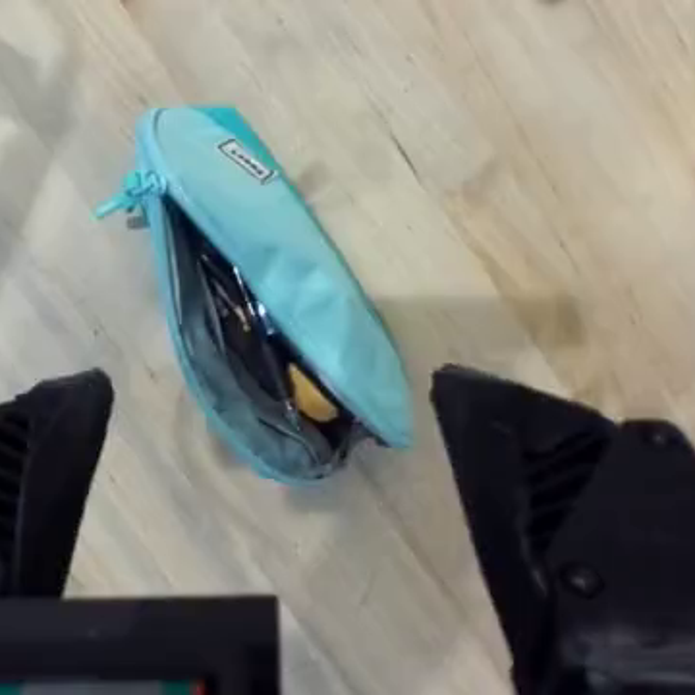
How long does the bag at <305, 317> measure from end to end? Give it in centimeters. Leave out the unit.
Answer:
23.0
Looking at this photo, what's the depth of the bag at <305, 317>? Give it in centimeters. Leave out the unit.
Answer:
36.8
